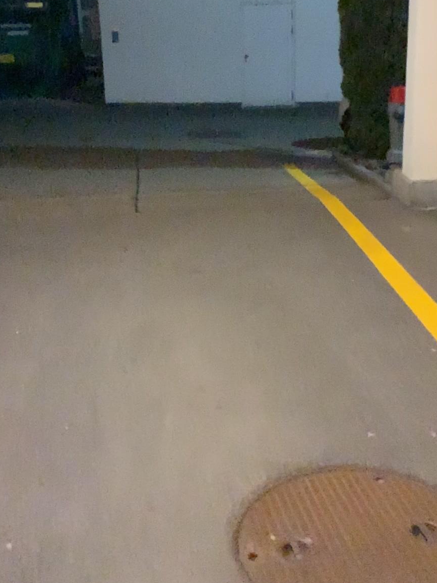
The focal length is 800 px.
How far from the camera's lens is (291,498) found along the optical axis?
2.59m

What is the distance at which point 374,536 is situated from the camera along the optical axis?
2412mm

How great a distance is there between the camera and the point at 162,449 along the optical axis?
9.50ft

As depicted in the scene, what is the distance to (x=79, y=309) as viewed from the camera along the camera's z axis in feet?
13.7

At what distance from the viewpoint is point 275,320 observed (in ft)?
13.1

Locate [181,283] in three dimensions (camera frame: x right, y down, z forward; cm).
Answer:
(-21, -5, 453)

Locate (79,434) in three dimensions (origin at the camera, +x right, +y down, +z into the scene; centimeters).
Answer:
(-51, 52, 301)

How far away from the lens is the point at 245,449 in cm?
289

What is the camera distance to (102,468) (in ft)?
9.15

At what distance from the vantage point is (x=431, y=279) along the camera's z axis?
4459 mm

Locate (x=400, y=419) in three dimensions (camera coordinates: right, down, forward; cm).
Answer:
(68, 47, 305)

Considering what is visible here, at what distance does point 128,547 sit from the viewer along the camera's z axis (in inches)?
94.0
